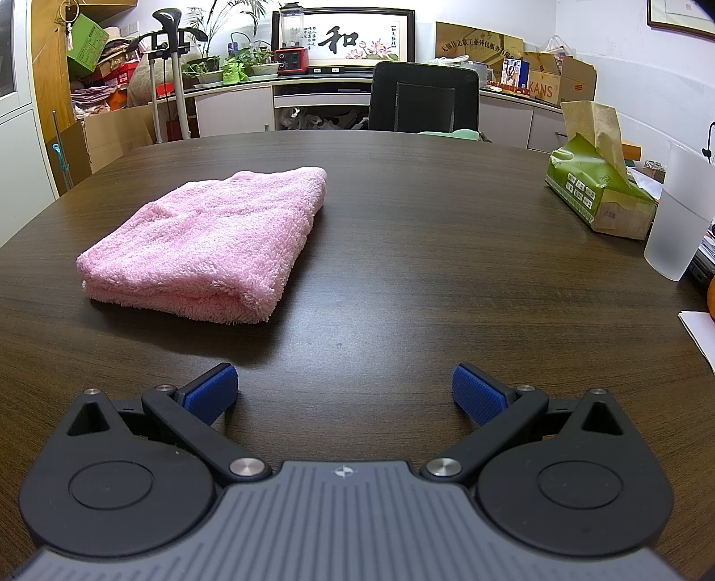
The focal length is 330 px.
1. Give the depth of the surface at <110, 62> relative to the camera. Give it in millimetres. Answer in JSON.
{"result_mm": 1277}
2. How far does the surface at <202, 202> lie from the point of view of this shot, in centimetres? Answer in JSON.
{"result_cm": 26}
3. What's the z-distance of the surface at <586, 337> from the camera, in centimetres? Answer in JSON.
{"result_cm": 18}
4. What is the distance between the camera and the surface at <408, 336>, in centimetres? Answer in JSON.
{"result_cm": 18}
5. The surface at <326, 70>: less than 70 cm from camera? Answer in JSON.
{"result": false}
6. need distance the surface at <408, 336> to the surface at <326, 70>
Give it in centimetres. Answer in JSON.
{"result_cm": 186}
